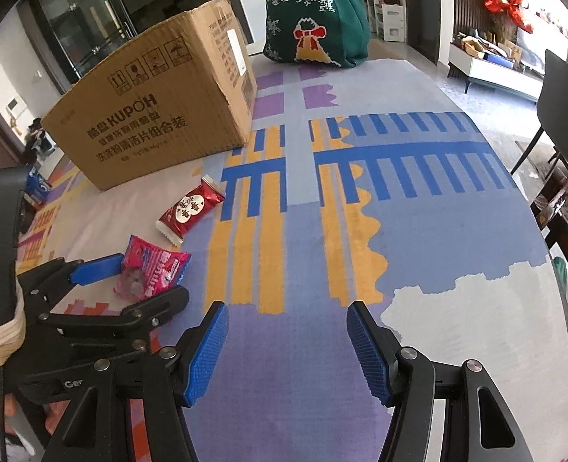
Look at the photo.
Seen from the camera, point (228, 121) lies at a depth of 20.2 centimetres.
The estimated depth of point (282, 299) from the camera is 14.5 centimetres.
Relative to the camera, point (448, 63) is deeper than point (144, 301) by 139.5 centimetres.
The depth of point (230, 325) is 14.3 centimetres.
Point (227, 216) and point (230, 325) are 8.7 centimetres apart.
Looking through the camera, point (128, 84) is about 14.9 centimetres away.
